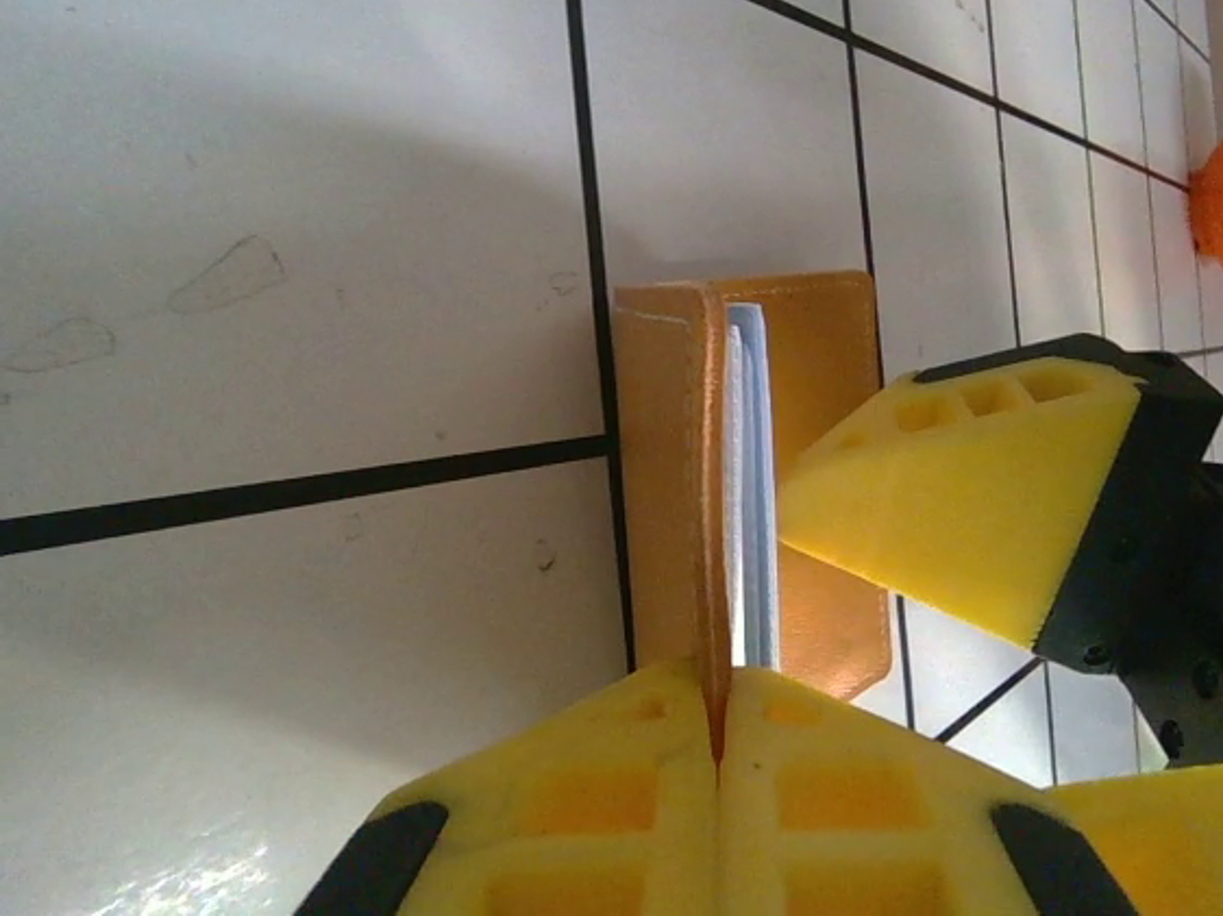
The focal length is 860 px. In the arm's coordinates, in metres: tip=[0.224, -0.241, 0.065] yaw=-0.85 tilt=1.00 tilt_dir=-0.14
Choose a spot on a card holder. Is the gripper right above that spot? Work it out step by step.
Card holder: pixel (817, 338)
Spot straight below the gripper: (421, 653)
Error right in the picture ≈ 0.079 m
Error up in the picture ≈ 0.057 m
Picture right, in the arm's axes = (cos(yaw), sin(yaw)) = (cos(-0.85), sin(-0.85)) = (0.660, -0.751)
Picture up, in the arm's axes = (-sin(yaw), cos(yaw)) = (0.751, 0.660)
Move = error right * picture right + error up * picture up = 0.079 * (0.660, -0.751) + 0.057 * (0.751, 0.660) = (0.095, -0.022) m
New position = tip + move = (0.224, -0.241) + (0.095, -0.022) = (0.319, -0.263) m
Length of the move = sqrt(0.095^2 + (-0.022)^2) = 0.098 m
Lined up (within 0.02 m)? 0.098 >= 0.02, so no
